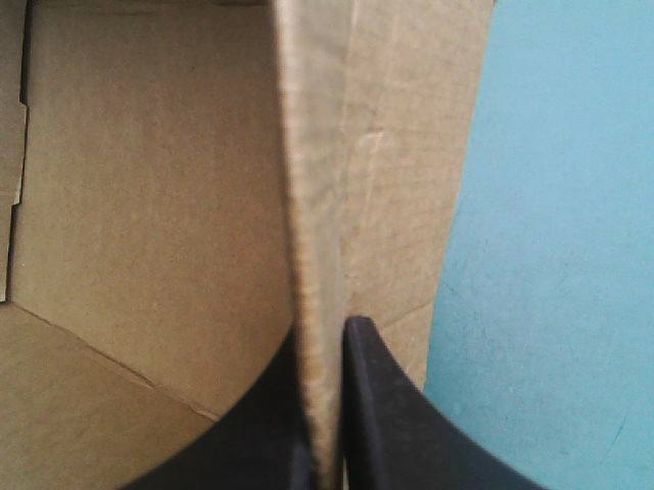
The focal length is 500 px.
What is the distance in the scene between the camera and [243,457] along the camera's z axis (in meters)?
0.066

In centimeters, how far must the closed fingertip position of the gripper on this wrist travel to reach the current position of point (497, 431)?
25.6

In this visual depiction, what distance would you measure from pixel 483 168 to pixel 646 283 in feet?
0.428

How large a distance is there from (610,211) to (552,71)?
0.380 feet

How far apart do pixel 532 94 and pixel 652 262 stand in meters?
0.146

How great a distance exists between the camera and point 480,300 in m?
0.352

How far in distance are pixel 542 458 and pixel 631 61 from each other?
0.957ft

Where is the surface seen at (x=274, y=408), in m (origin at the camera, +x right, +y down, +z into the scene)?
(-0.008, 0.029, 0.080)

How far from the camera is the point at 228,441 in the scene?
0.070 m

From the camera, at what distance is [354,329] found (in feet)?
0.361

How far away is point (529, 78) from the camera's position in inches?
15.38

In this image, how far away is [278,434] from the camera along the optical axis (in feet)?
0.236

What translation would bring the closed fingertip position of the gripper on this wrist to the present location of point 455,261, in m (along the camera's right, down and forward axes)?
(0.091, -0.003, 0.239)

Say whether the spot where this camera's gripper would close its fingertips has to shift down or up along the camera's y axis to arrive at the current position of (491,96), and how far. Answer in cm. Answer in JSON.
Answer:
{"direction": "up", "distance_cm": 12.9}

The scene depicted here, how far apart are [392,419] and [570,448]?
30.4 centimetres

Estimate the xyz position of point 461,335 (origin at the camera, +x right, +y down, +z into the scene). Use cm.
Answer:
(9.3, 7.8, 34.8)

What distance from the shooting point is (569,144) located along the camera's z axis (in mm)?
372

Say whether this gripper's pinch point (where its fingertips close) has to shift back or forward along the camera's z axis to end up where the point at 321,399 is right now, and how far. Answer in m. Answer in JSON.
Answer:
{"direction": "back", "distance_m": 0.034}

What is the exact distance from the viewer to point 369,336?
107 millimetres

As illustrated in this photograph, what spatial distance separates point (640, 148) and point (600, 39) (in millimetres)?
93

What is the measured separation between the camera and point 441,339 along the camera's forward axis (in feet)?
1.145

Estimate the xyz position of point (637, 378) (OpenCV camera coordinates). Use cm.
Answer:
(19.9, 10.0, 32.5)
